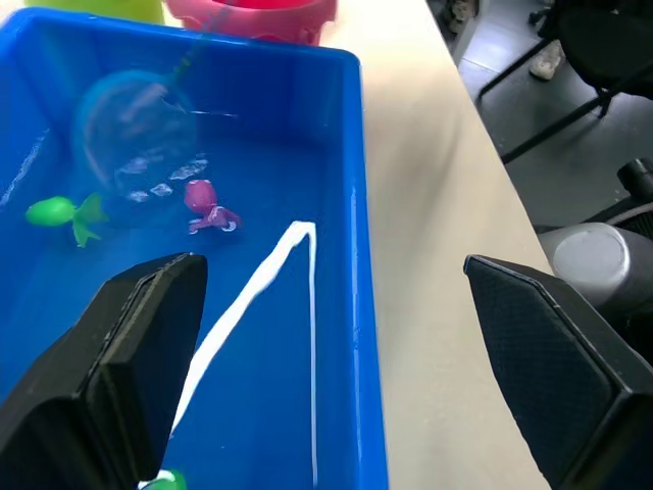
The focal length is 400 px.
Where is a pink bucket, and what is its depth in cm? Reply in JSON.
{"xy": [293, 20], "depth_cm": 22.2}
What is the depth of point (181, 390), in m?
0.080
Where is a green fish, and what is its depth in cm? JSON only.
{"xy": [53, 211], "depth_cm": 18.6}
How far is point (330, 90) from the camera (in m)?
0.233
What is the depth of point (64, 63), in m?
0.209
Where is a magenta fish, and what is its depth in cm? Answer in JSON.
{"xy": [200, 198], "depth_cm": 19.9}
